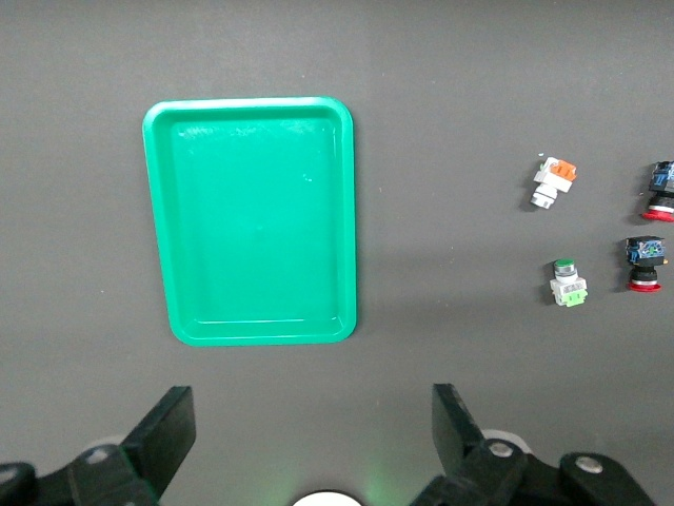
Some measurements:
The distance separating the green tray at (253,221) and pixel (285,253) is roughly 6.3 cm.
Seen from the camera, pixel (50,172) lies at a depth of 54.6 cm.
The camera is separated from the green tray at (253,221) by 56.6 cm.
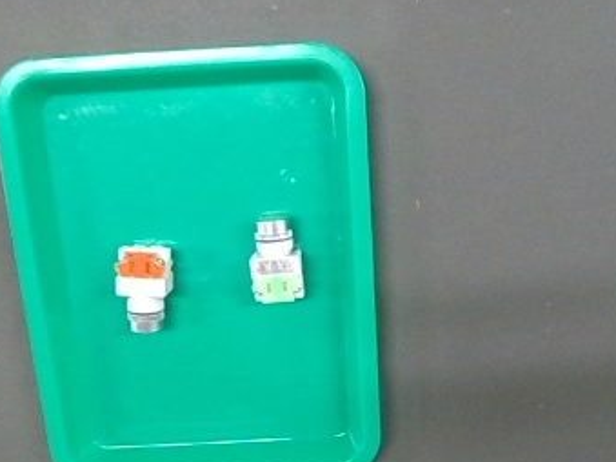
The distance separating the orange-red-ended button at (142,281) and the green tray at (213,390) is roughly 11.0 cm.
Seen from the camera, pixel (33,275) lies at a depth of 53.4 cm.
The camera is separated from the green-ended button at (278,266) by 52.3 cm.
